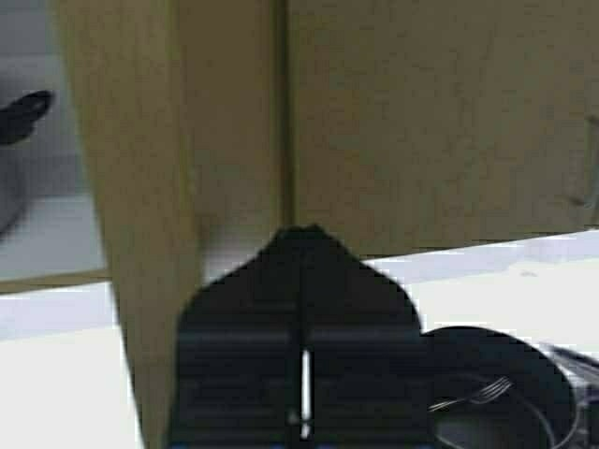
At what distance from the camera does the dark pan at <499, 406> appear? Answer in m. 0.888
need distance the dark pan at <499, 406> to point <430, 226>
Answer in m. 0.402
From the camera, how far is point <461, 166>? Answer in m. 0.607
Could you figure out which of point <370, 225> and point <548, 411> is farther away? point <548, 411>
